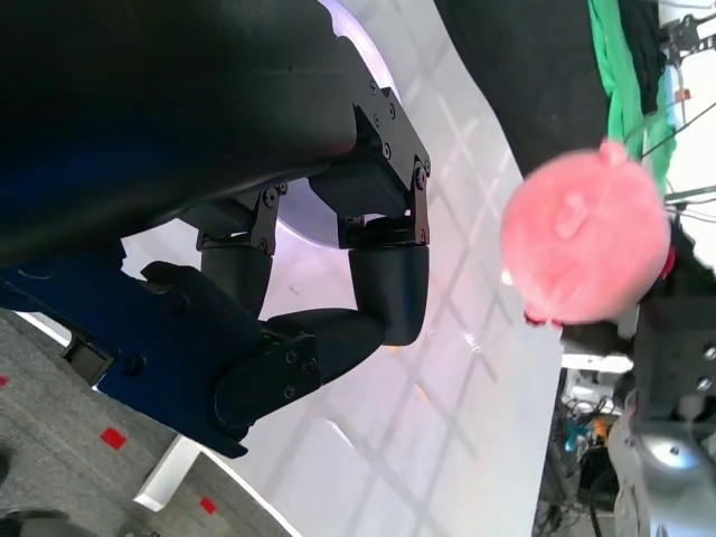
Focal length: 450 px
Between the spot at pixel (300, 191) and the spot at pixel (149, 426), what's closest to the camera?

the spot at pixel (300, 191)

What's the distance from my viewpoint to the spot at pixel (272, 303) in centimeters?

30.2 centimetres

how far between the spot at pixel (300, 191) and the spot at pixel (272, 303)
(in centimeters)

8.0 centimetres

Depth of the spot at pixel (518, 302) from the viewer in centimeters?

63.0 centimetres

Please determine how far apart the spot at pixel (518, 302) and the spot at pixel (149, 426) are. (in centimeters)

74.4 centimetres

